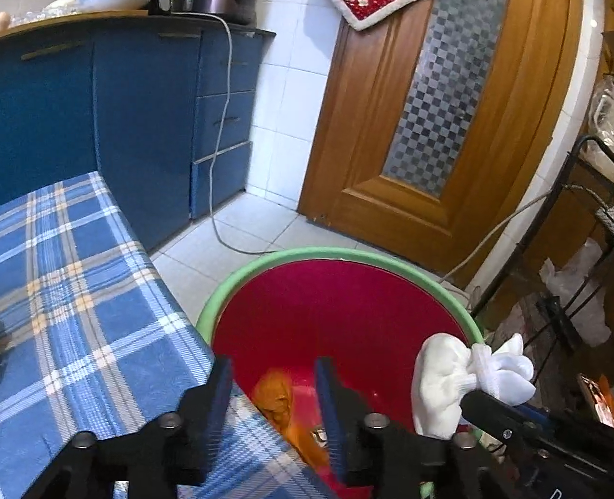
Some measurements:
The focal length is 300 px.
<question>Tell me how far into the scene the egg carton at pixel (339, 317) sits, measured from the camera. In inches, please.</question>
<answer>not visible</answer>
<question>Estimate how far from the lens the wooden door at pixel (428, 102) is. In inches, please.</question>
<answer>36.2</answer>
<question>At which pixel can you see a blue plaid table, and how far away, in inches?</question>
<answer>(90, 295), 6.4 inches</answer>
